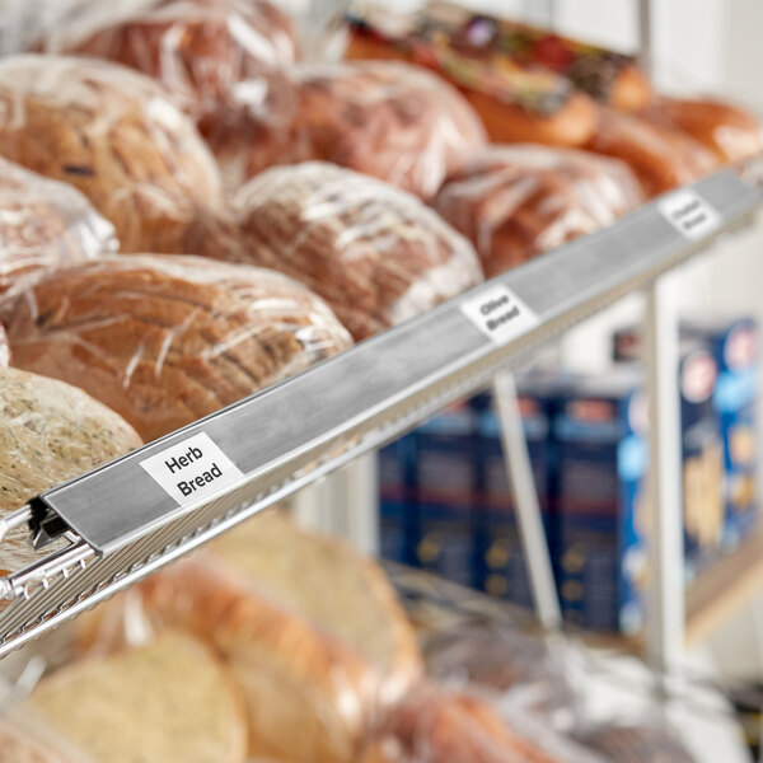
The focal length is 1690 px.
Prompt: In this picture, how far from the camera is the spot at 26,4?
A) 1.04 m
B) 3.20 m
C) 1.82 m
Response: A

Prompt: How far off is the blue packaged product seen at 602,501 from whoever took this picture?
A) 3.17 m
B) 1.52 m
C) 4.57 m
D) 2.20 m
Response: B

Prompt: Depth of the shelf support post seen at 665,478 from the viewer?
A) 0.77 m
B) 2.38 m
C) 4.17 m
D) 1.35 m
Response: D

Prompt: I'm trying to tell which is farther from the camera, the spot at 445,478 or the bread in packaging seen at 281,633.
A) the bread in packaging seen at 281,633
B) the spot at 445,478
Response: B

